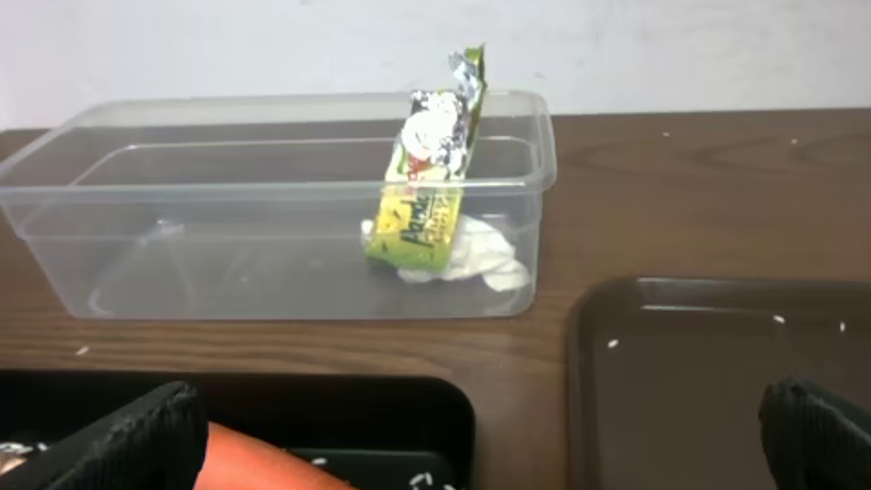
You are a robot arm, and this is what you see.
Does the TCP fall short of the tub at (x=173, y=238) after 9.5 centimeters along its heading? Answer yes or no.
yes
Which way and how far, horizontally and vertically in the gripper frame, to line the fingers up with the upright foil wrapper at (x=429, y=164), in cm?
left 3.6 / down 7.3
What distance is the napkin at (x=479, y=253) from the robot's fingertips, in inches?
9.1
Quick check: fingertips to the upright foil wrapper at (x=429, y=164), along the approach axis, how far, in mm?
282
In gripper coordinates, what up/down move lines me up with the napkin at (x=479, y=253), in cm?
down 9.6
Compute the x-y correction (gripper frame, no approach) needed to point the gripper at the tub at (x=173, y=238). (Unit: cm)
left 17.1 / down 8.8
